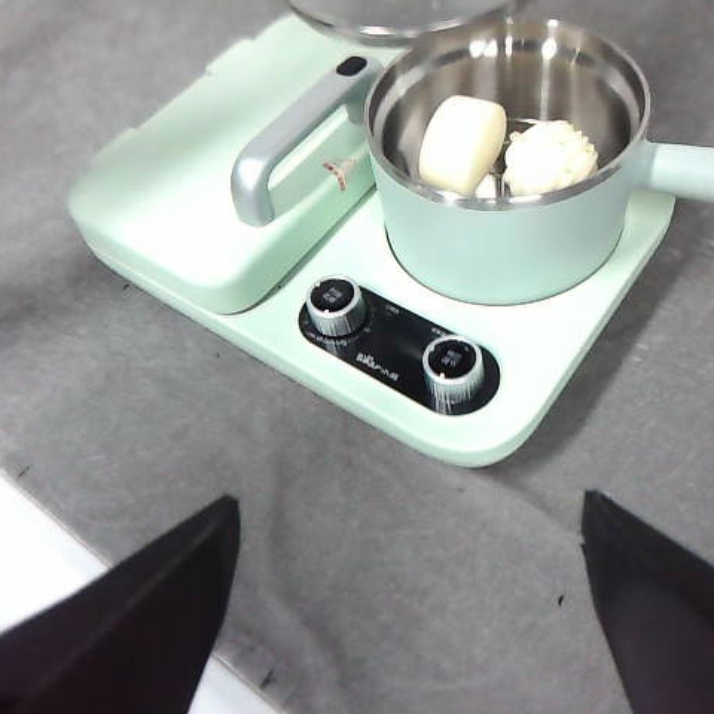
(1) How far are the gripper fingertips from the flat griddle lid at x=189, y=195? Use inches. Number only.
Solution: 14.5
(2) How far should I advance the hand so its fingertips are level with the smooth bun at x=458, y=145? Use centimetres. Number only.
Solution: 30.2
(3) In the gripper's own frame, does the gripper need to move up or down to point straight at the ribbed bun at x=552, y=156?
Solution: up
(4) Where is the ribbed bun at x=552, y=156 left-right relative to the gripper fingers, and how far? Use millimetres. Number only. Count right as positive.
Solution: +79
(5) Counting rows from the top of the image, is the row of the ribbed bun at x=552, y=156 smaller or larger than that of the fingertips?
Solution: smaller
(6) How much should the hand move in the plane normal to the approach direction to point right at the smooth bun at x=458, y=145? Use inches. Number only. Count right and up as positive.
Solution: (+1.2, +1.8)
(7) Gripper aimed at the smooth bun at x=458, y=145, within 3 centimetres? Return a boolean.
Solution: false
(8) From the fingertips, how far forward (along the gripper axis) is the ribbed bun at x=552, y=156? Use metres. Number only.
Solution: 0.280
